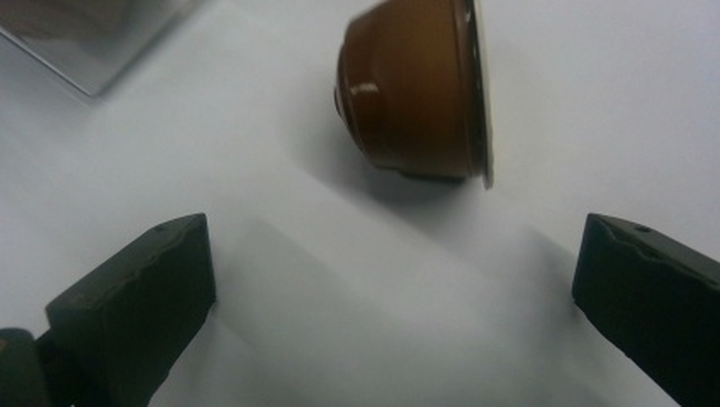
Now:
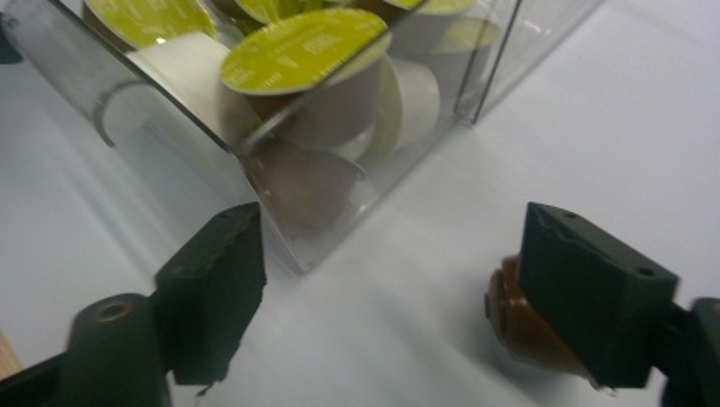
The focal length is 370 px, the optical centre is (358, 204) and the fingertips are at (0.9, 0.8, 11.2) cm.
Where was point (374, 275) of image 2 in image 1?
[200, 94]
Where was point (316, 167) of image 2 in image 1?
out of view
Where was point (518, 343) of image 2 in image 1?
[366, 135]
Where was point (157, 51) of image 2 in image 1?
out of view
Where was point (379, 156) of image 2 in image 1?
out of view
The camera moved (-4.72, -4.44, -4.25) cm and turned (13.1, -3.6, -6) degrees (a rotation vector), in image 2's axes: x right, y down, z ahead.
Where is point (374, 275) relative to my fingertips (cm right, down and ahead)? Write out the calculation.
Same point in image 1: (200, 94)
Lens distortion: small
Without the rotation = (200, 94) rotated by (-13.1, 3.6, 6) degrees = (240, 170)
Parallax in x = 240 - 374 = -134 px
Pixels from centre = 240 - 358 = -118 px
Depth = (focal length * move right - pixels from centre * move ahead) / parallax = (370 * (-4.72) - (-118) * (-4.25)) / (-134) = (-1746.4 - 501.5) / (-134) = -2247.9 / (-134) = 16.8 cm
Right of the camera = (x - centre x) * depth / focal length = (374 - 358) * 16.8 / 370 = 0.7 cm
Down from the camera = (y - centre y) * depth / focal length = (275 - 204) * 16.8 / 370 = 3.2 cm
Offset = (right, down, depth) - fingertips = (0.7, 3.2, 16.8) - (0.9, 0.8, 11.2) = (-0.2, 2.4, 5.6) cm
Would closing now pinch that exact spot? no
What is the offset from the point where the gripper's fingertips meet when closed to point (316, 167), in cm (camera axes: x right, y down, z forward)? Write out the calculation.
Same point in image 1: out of view, so can't triangulate
Depth: about 12.9 cm
Right of the camera = (x - centre x) * depth / focal length = (316 - 358) * 12.9 / 370 = -1.5 cm
Down from the camera = (y - centre y) * depth / focal length = (167 - 204) * 12.9 / 370 = -1.3 cm
Offset = (right, down, depth) - fingertips = (-1.5, -1.3, 12.9) - (0.9, 0.8, 11.2) = (-2.4, -2.1, 1.7) cm
Would closing now pinch that exact spot? no
